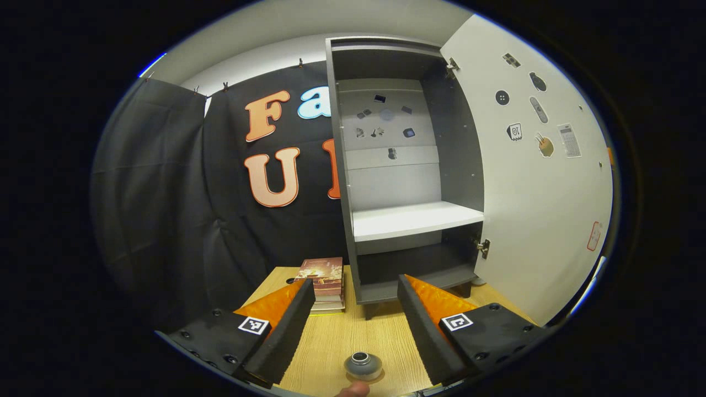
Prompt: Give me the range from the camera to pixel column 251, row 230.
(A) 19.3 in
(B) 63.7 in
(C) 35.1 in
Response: C

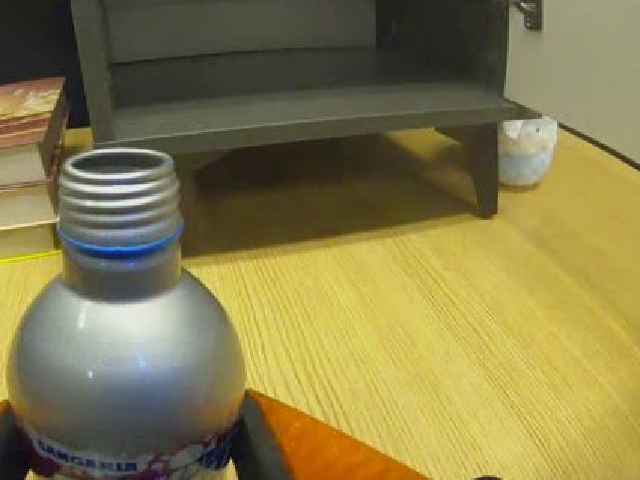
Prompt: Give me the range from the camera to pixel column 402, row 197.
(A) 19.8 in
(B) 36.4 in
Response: A

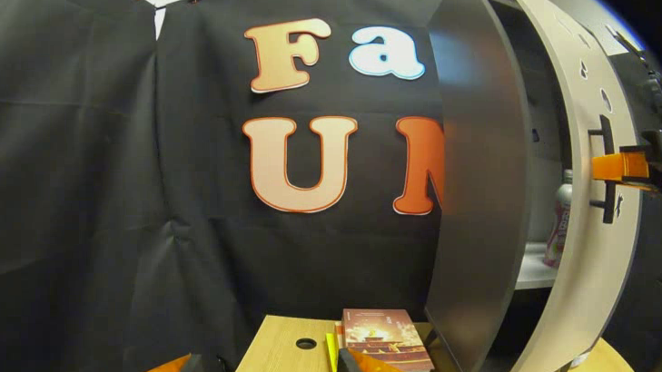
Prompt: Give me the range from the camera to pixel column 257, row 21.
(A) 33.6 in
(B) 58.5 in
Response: A

